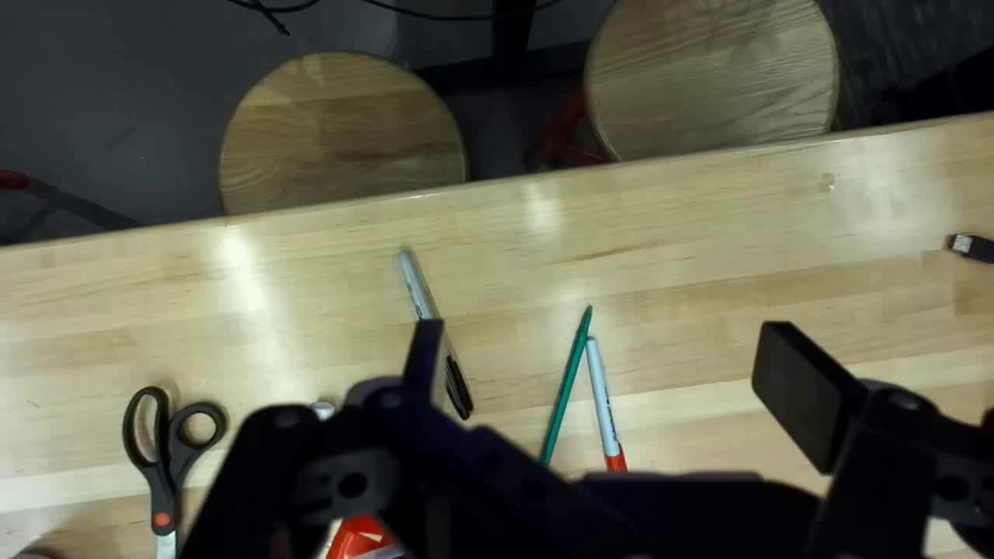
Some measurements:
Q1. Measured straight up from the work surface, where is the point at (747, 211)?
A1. 0.0 centimeters

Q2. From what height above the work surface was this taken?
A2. 43.9 centimeters

